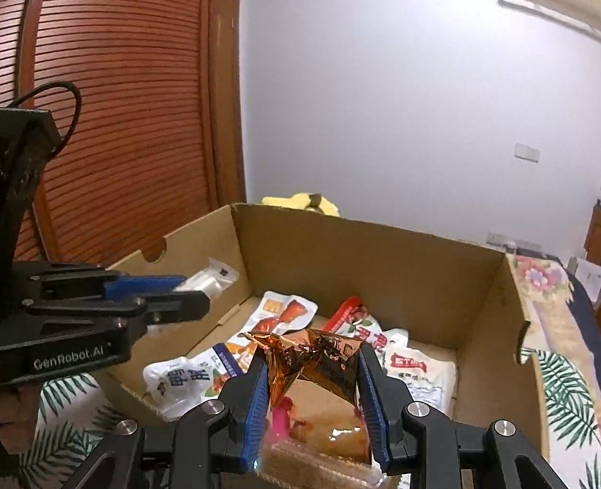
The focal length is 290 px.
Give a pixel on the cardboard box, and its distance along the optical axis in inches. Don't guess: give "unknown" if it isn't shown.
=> 370,266, 11.5 inches
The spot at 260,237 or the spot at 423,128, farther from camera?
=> the spot at 423,128
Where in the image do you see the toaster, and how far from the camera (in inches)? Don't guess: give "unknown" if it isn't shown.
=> unknown
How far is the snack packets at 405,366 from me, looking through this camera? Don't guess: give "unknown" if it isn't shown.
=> 9.9 inches
